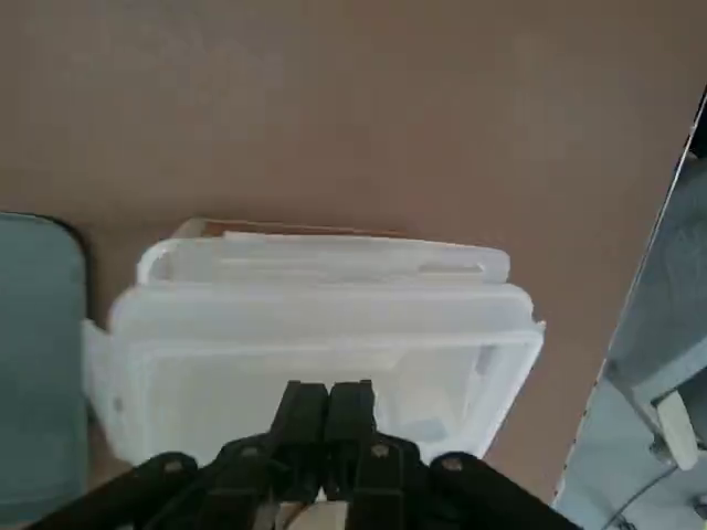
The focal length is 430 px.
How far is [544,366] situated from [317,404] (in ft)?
1.335

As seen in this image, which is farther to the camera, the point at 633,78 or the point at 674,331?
the point at 674,331

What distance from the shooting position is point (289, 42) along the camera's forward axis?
1.004ft

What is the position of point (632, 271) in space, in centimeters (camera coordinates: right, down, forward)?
(30.1, 0.2, 46.4)

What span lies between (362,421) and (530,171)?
0.342m

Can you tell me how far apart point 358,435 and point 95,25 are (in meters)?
0.308

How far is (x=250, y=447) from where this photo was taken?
0.342 ft

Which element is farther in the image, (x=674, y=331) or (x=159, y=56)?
(x=674, y=331)

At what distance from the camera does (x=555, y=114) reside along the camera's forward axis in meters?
0.382

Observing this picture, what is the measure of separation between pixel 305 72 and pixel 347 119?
4.6cm

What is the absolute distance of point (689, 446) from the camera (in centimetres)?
77.1

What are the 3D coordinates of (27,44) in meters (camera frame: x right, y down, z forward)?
(-0.206, -0.141, 0.266)

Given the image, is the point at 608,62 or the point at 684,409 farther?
the point at 684,409

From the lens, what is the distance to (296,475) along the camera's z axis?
11.0 centimetres

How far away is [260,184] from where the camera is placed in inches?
12.94

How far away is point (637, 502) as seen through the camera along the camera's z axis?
1735 mm

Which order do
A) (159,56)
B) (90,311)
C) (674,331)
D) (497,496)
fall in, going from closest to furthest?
(497,496) → (159,56) → (90,311) → (674,331)

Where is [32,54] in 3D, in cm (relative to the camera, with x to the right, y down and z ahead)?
(-20.5, -13.6, 26.8)

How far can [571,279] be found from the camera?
1.453ft

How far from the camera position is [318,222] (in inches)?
13.80

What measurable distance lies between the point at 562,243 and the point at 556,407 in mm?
200

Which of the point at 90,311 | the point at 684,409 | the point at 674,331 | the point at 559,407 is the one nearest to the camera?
the point at 90,311

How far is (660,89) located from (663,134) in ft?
0.141
